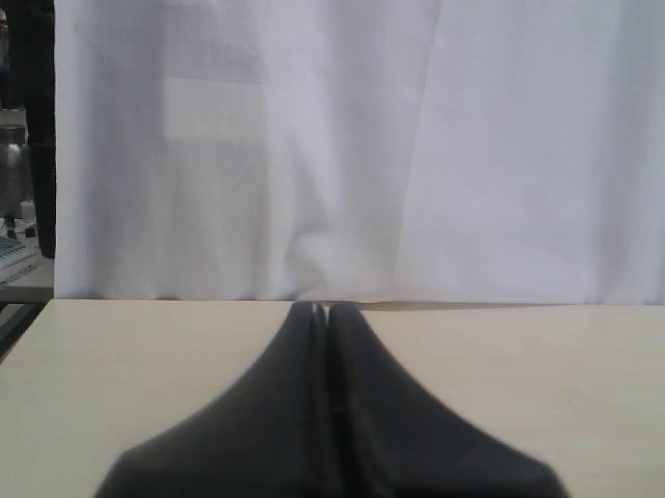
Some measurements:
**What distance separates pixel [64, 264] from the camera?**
615 mm

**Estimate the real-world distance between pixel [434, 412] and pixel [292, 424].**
20 mm

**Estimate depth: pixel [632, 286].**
736 mm

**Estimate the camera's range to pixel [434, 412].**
71 mm

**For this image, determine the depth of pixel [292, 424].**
66 mm

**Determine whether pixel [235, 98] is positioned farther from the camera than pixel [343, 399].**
Yes

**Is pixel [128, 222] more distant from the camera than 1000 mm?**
No

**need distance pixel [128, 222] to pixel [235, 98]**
196 mm

